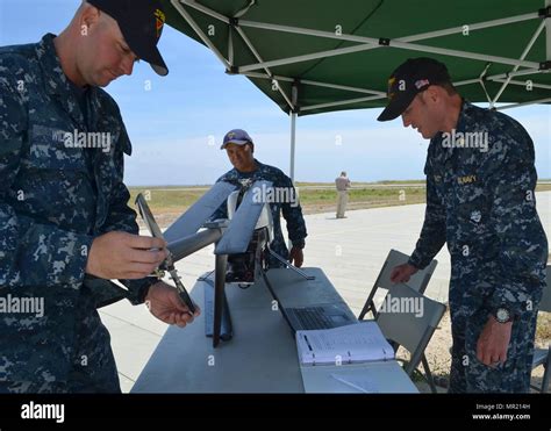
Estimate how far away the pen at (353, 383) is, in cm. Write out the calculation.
Edges: (333, 374), (367, 393)
True span across the view ~ 8.9 cm
Span in pixels = sqrt((367 - 333)**2 + (393 - 374)**2) = 39 px
Focal length ~ 440 px
Distance = focal length * true span / span in pixels = 440 * 8.9 / 39 = 100.4 cm
